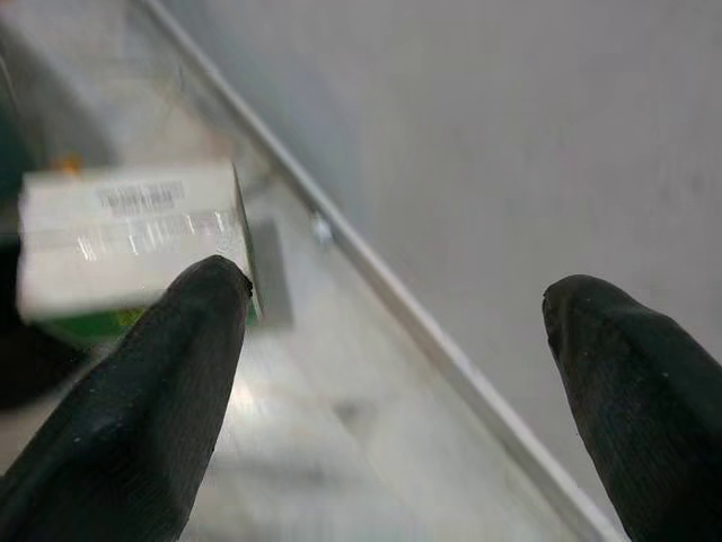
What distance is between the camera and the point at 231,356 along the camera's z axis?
0.291 ft

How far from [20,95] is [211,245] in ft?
2.038

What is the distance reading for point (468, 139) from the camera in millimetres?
400

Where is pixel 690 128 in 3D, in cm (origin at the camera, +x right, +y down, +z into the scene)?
(18.0, -7.8, 25.0)

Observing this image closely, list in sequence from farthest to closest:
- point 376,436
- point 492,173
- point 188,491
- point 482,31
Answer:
point 376,436, point 492,173, point 482,31, point 188,491

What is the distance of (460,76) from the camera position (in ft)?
1.201

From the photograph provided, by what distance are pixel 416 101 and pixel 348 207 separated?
317mm

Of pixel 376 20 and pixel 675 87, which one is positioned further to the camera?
pixel 376 20

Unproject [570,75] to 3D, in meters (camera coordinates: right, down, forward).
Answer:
(0.132, -0.123, 0.289)

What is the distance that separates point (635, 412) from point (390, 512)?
0.692m

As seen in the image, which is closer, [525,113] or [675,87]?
[675,87]

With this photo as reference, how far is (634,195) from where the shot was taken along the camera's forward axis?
0.983 ft

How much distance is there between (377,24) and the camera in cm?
41.2

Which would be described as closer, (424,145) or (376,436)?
(424,145)

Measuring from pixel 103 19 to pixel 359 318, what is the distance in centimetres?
86.4

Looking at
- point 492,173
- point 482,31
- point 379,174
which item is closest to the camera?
point 482,31

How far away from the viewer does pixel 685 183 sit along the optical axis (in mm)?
269

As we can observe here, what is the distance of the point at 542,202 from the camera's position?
370 mm

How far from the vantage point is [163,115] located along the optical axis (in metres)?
0.906

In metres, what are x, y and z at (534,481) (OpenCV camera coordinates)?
(0.255, 0.313, 0.676)

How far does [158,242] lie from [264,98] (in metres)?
0.304

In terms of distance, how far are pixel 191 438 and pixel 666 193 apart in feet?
1.018

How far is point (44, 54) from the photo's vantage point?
94.1 cm
